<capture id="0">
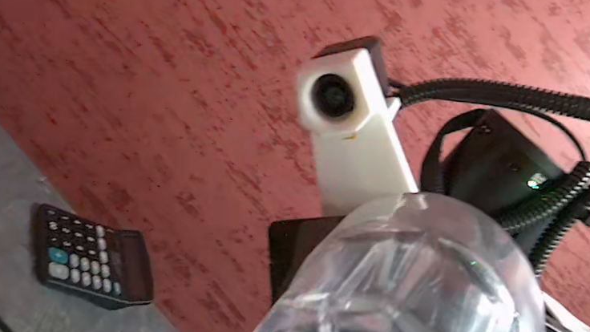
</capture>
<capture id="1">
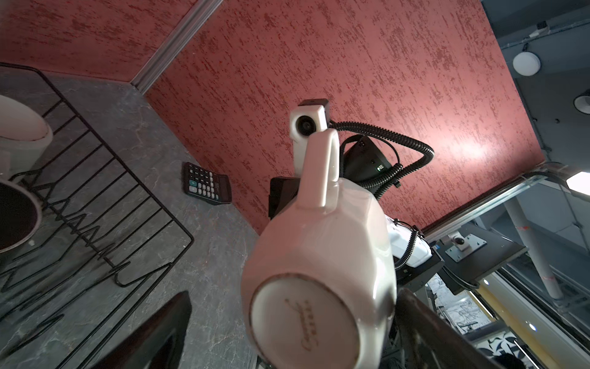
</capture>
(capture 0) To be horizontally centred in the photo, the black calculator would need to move right.
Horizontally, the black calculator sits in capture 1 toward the left.
